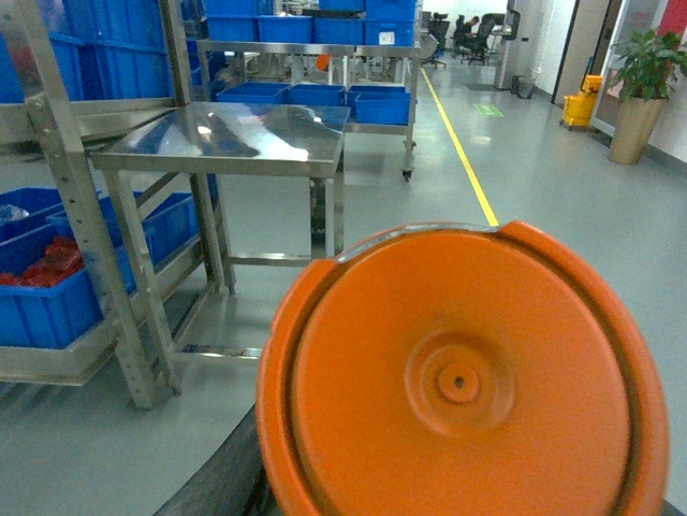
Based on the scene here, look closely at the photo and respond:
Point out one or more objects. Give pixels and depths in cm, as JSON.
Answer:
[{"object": "orange cap", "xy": [463, 377], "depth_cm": 7.8}]

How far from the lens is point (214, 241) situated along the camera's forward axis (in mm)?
1701

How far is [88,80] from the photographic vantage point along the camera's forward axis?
1.148 metres

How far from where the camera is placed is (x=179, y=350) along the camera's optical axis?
127.1 cm

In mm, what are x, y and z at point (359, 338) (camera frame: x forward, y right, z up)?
(80, 1, -13)

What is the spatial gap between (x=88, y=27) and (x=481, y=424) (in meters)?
1.398

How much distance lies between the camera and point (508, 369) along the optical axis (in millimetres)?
77

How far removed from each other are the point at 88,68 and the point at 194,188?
517 millimetres

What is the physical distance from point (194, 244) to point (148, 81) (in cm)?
60.9

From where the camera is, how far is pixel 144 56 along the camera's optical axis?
129.6 cm

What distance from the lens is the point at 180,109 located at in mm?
1362

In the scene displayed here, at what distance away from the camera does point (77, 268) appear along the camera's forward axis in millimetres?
1249

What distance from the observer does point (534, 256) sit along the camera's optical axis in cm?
7.4

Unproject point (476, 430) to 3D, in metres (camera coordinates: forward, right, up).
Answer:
(0.076, 0.022, -0.029)

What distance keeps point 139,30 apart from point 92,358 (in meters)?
0.941

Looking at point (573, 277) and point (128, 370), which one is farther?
point (128, 370)

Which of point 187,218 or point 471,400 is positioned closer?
point 471,400

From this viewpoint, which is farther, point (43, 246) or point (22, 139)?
point (43, 246)
